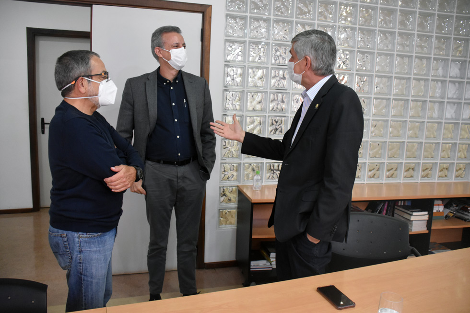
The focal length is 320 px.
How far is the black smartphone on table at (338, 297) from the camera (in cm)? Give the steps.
Opposite edges: (316, 288), (355, 306)
Actual span ~ 14.6 cm
Apparent span = sqrt((355 - 316)**2 + (306 - 288)**2) = 43 px
Distance from the camera = focal length * actual span / apparent span = 320 * 14.6 / 43 = 108.7 cm
